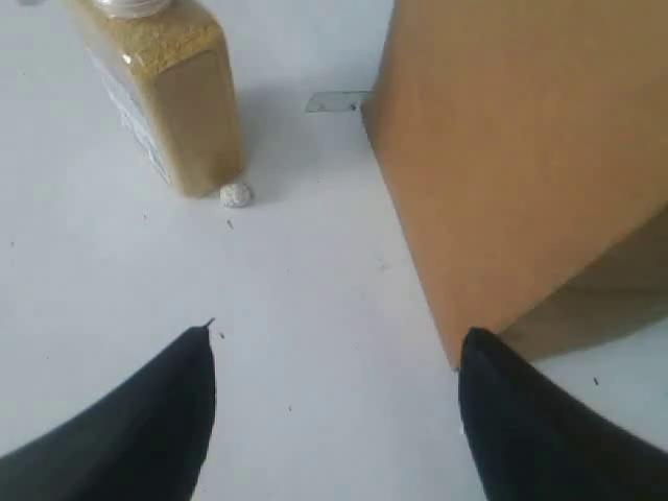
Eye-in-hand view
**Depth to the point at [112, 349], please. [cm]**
29.5 cm

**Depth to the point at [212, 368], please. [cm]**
11.4 cm

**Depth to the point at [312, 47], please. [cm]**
42.6 cm

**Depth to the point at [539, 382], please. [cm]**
9.1 cm

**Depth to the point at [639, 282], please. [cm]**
19.8 cm

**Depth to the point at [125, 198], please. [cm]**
34.2 cm

